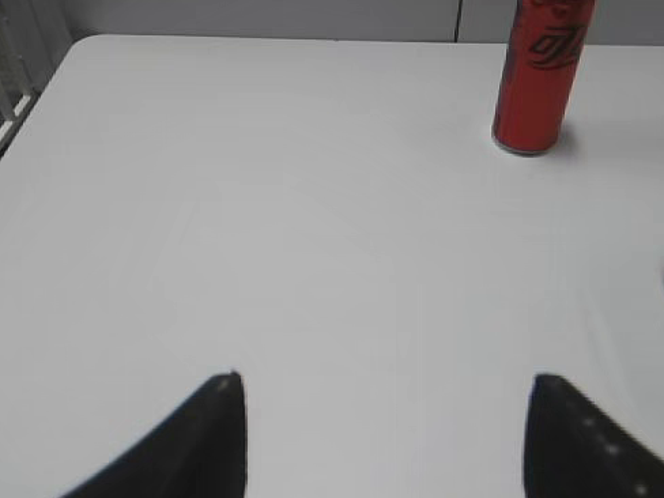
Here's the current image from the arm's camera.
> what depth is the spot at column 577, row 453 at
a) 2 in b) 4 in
b
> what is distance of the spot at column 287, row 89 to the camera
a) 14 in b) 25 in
b
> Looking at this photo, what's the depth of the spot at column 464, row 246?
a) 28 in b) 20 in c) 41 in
b
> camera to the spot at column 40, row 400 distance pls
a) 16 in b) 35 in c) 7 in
a
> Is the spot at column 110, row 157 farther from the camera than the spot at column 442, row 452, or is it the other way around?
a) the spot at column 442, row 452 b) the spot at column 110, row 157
b
